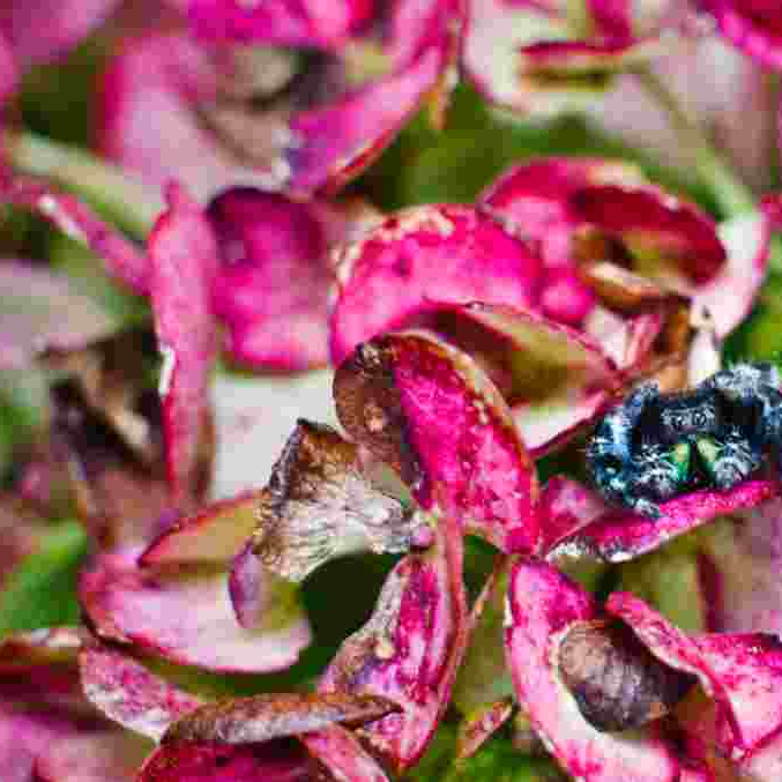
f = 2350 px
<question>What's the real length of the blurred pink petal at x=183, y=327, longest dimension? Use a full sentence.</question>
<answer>The span of the blurred pink petal at x=183, y=327 along its longest direction is 1.8 centimetres.</answer>
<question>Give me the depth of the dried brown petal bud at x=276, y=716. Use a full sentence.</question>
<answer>The camera sees the dried brown petal bud at x=276, y=716 at a depth of 11.1 centimetres.</answer>
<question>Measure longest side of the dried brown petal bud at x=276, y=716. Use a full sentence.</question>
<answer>Tip to tip, the dried brown petal bud at x=276, y=716 measures about 1.1 centimetres.</answer>
